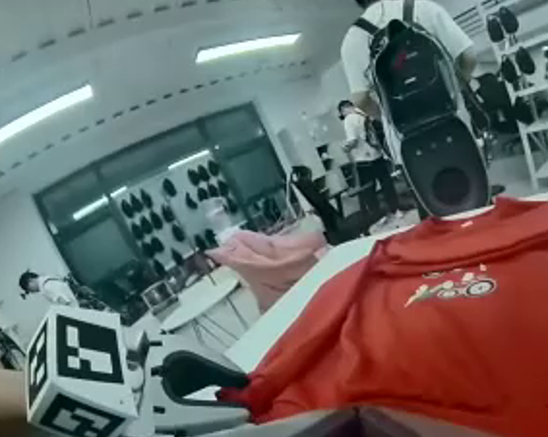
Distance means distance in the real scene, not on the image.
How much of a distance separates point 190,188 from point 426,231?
4.45 metres

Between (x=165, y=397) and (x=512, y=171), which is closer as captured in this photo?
(x=165, y=397)

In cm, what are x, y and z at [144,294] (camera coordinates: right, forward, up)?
(-181.0, 396.4, -99.0)

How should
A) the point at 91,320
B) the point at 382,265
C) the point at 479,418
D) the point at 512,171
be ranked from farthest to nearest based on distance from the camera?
the point at 512,171 → the point at 382,265 → the point at 91,320 → the point at 479,418

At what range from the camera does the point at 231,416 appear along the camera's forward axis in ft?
0.80

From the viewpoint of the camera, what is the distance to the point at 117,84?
10.527ft

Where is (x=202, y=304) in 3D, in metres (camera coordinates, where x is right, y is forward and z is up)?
(-0.396, 1.561, -0.450)

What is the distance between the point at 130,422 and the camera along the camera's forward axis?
18.5 centimetres

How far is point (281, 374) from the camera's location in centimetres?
30.8

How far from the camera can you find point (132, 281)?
163.58 inches

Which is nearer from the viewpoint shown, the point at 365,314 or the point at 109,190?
the point at 365,314

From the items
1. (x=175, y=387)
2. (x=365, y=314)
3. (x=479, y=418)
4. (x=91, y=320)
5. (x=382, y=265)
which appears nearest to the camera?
(x=479, y=418)

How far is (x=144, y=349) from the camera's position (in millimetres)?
247

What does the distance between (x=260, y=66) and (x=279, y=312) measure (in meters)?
4.80

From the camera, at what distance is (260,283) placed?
194.7 centimetres

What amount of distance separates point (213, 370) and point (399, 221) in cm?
345.4

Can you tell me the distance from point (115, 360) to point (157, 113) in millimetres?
4704

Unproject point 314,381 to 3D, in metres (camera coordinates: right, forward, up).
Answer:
(0.039, 0.298, -0.185)

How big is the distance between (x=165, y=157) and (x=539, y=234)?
4.81 meters

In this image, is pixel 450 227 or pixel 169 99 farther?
pixel 169 99

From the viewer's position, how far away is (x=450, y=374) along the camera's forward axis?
201 mm

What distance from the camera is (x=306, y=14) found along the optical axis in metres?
3.15

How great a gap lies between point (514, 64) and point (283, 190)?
385.6 centimetres
